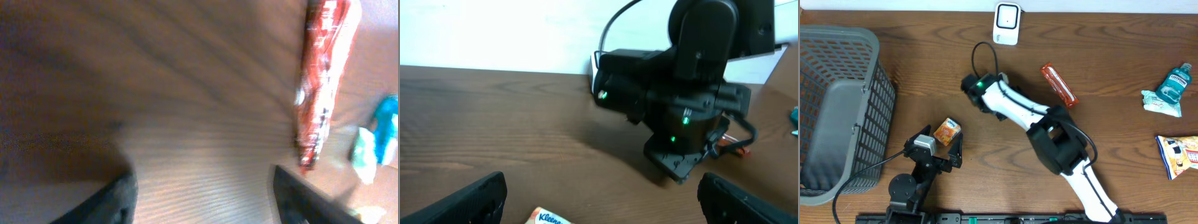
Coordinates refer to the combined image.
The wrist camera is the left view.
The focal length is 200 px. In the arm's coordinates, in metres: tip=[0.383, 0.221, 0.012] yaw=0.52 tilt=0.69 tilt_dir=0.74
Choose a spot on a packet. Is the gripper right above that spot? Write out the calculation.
Packet: at (323, 75)
Where the gripper would land: (172, 165)
Offset right in the picture ≈ 0.143 m
Offset up in the picture ≈ 0.042 m
Picture right, in the arm's axes = (cos(yaw), sin(yaw)) = (cos(0.52), sin(0.52)) = (0.868, 0.497)
Picture up, in the arm's axes = (-sin(yaw), cos(yaw)) = (-0.497, 0.868)
Move = offset right × picture right + offset up × picture up = 0.143 × (0.868, 0.497) + 0.042 × (-0.497, 0.868) = (0.103, 0.108) m
Target = tip + move = (0.383, 0.221) + (0.103, 0.108) = (0.486, 0.329) m
Length of the move = √(0.103² + 0.108²) = 0.149 m
Lined up (within 0.02 m)? 0.149 ≥ 0.02, so no
